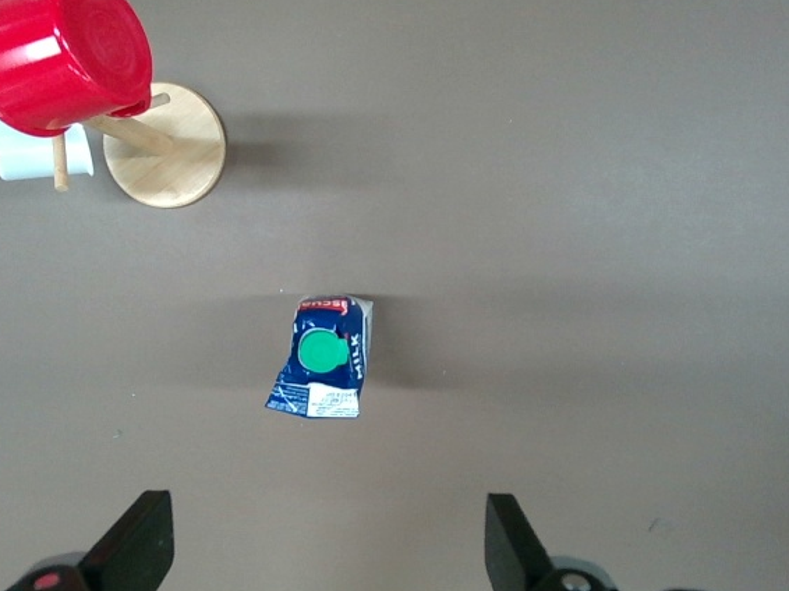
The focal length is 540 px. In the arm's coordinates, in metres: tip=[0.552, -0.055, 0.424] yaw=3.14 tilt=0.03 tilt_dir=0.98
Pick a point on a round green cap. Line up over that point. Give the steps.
Round green cap: pixel (322, 350)
Going straight down, the gripper lands at: (355, 365)
Error right in the picture ≈ -0.023 m
Error up in the picture ≈ 0.015 m
Picture right, in the arm's axes = (cos(yaw), sin(yaw)) = (cos(3.14), sin(3.14)) = (-1.000, 0.002)
Picture up, in the arm's axes = (-sin(yaw), cos(yaw)) = (-0.002, -1.000)
Move = error right × picture right + error up × picture up = -0.023 × (-1.000, 0.002) + 0.015 × (-0.002, -1.000) = (0.023, -0.015) m
Target = tip + move = (0.552, -0.055) + (0.023, -0.015) = (0.575, -0.070) m
Length of the move = √(0.023² + (-0.015)²) = 0.027 m
Lined up before moving (within 0.02 m)? 0.027 ≥ 0.02, so no
